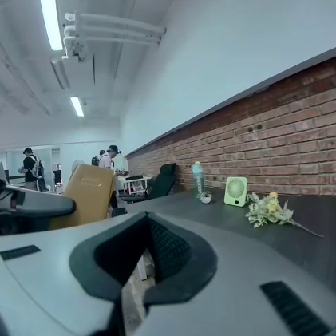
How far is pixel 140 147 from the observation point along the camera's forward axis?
2.559 m

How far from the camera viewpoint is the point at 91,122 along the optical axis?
12.746 ft

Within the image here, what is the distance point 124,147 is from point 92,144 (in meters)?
1.303

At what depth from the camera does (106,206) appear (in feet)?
0.596

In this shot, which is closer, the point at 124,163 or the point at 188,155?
the point at 188,155

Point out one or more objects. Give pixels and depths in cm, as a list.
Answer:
- tan chair (86, 193): 17.3 cm

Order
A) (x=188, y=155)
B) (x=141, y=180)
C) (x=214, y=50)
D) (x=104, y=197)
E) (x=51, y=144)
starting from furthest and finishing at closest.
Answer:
(x=51, y=144) > (x=141, y=180) > (x=188, y=155) > (x=214, y=50) > (x=104, y=197)

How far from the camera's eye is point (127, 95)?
3051mm

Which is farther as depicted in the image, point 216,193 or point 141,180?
point 141,180

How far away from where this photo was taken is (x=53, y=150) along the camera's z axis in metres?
3.722

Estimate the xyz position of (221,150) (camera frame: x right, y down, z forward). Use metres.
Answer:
(0.473, -0.147, 1.026)

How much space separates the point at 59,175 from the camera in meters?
3.923

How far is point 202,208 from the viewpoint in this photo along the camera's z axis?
716 millimetres

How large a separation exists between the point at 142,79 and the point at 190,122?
1.638 m

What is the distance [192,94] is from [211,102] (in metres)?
0.255

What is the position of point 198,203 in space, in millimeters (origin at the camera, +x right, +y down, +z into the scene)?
(214, 240, 815)

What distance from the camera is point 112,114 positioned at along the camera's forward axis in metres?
4.119

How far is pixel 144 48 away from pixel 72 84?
1653 millimetres
